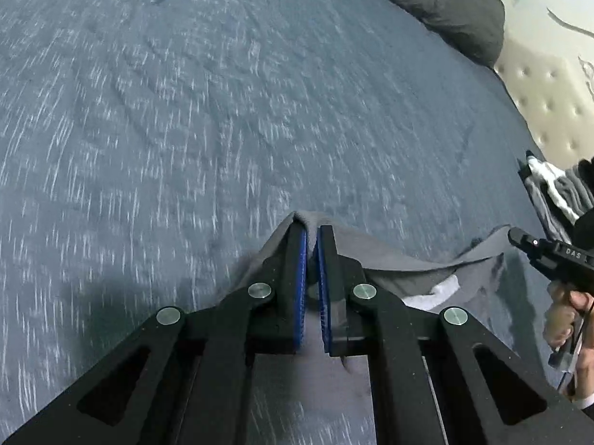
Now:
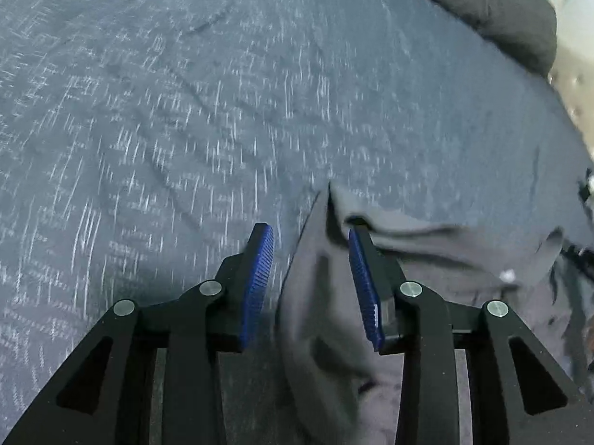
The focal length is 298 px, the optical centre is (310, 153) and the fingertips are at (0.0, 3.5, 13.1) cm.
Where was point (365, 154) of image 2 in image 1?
[285, 99]
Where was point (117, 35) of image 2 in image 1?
[93, 2]
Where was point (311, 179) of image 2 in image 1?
[236, 111]
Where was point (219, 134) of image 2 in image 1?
[166, 73]
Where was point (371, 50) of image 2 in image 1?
[304, 25]
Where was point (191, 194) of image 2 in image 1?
[142, 112]
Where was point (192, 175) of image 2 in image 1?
[143, 99]
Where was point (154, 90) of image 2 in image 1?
[120, 42]
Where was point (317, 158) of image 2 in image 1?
[242, 97]
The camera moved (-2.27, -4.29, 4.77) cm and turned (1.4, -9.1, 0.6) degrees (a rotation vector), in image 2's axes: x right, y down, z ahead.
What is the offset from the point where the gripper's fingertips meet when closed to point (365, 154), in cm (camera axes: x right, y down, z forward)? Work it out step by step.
In image 1: (285, 99)
Lens distortion: small
Without the rotation = (285, 99) rotated by (-1.4, 9.1, -0.6) degrees = (332, 107)
Disparity in y = 107 - 154 = -47 px
Pixels from centre = 107 - 153 = -46 px
Depth = (focal length * move down - pixels from centre * move ahead) / disparity = (298 * (-4.29) - (-46) * 4.77) / (-47) = (-1278.42 - (-219.42)) / (-47) = -1059 / (-47) = 22.5 cm
Right of the camera = (x - centre x) * depth / focal length = (365 - 310) * 22.5 / 298 = 4.2 cm
Down from the camera = (y - centre y) * depth / focal length = (154 - 153) * 22.5 / 298 = 0.1 cm
Offset = (right, down, depth) - fingertips = (4.2, 0.1, 22.5) - (0.0, 3.5, 13.1) = (4.2, -3.4, 9.4) cm
Between the fingers? no
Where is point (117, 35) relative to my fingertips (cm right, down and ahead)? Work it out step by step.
In image 1: (93, 2)
Lens distortion: too large to triangulate
Depth ≈ 17.1 cm
Right of the camera ≈ -14.2 cm
Down from the camera ≈ -8.7 cm
Offset = (right, down, depth) - fingertips = (-14.2, -8.7, 17.1) - (0.0, 3.5, 13.1) = (-14.2, -12.2, 4.0) cm
Between the fingers? no
